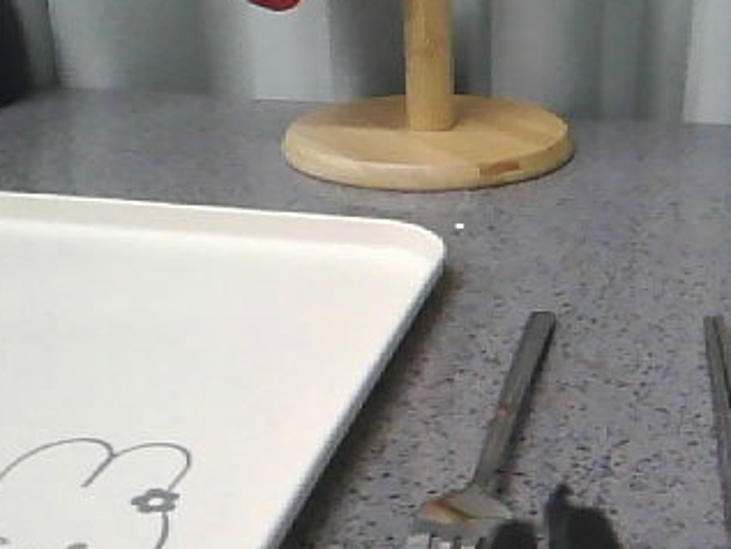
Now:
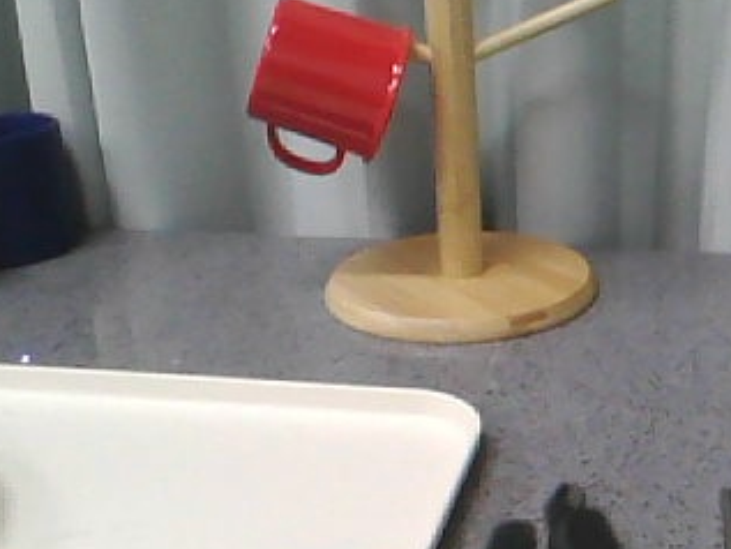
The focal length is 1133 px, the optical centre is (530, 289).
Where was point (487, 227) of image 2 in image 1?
[459, 88]
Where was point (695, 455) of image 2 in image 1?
[676, 289]
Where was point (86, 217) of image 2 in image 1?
[30, 75]
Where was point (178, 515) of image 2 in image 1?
[105, 328]
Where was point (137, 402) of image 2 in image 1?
[68, 230]
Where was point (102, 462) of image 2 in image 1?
[25, 280]
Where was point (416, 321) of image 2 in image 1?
[378, 167]
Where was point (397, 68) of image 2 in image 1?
out of view
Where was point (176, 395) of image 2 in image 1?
[111, 223]
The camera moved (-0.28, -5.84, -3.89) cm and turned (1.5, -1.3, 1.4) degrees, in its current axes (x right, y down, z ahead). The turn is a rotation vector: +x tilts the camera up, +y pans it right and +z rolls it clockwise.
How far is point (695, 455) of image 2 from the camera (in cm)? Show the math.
Same point in image 1: (676, 289)
Lens distortion: small
Without the rotation = (676, 289) rotated by (-1.5, 1.3, -1.4) degrees = (703, 315)
Disparity in y = 315 − 455 = -140 px
Pixels from centre = 315 − 289 = 26 px
Depth = (focal length × move down − pixels from centre × move ahead) / disparity = (1133 × (-5.84) − 26 × (-3.89)) / (-140) = (-6616.72 − (-101.14)) / (-140) = -6515.58 / (-140) = 46.5 cm
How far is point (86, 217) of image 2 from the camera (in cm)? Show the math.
Same point in image 1: (30, 75)
Lens distortion: small
Without the rotation = (30, 75) rotated by (-1.5, 1.3, -1.4) degrees = (58, 119)
Disparity in y = 119 − 217 = -98 px
Pixels from centre = 119 − 289 = -170 px
Depth = (focal length × move down − pixels from centre × move ahead) / disparity = (1133 × (-5.84) − (-170) × (-3.89)) / (-98) = (-6616.72 − 661.3) / (-98) = -7278.02 / (-98) = 74.3 cm
